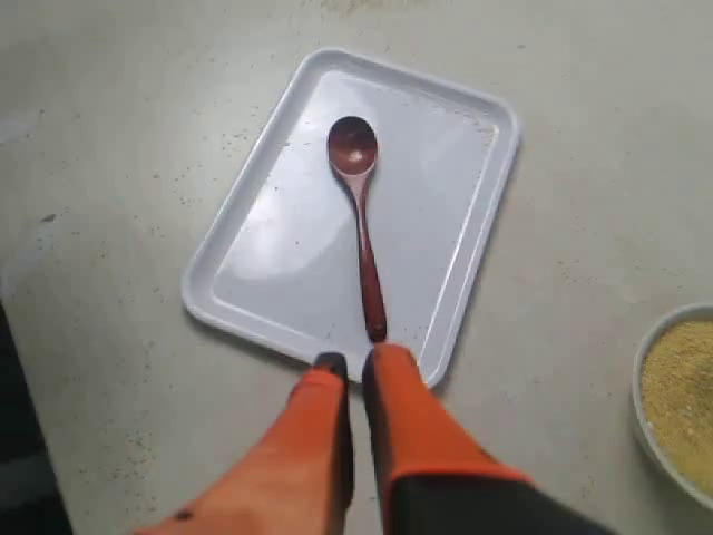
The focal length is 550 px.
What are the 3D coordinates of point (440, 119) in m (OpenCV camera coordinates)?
(0.074, -0.109, 0.479)

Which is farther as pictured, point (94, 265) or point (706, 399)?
point (94, 265)

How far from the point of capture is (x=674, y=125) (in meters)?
0.482

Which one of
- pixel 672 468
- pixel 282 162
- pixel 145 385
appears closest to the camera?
pixel 672 468

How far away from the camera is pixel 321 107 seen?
0.482m

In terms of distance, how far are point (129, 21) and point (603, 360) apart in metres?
0.506

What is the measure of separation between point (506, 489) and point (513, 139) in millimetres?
425

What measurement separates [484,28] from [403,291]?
285mm

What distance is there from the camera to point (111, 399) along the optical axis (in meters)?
0.369

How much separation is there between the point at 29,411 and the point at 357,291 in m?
0.234

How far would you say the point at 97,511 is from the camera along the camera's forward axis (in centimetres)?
33.9

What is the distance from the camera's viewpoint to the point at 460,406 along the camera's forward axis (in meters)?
0.372

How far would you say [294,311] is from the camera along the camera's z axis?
39.7cm

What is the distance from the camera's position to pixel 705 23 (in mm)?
533

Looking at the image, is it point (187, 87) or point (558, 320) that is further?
point (187, 87)

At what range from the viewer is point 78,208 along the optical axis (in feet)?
1.427

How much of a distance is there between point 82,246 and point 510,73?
1.287 ft

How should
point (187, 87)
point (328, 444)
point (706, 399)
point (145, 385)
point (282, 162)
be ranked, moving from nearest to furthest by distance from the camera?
point (328, 444) < point (706, 399) < point (145, 385) < point (282, 162) < point (187, 87)

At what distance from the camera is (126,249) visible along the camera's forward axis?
420mm

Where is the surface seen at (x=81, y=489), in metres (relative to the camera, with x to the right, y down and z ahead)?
(-0.170, 0.152, 0.344)

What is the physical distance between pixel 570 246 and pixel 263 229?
0.784 ft

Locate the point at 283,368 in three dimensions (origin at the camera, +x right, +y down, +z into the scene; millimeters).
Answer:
(-50, 85, 381)

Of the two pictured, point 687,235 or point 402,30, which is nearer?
point 687,235
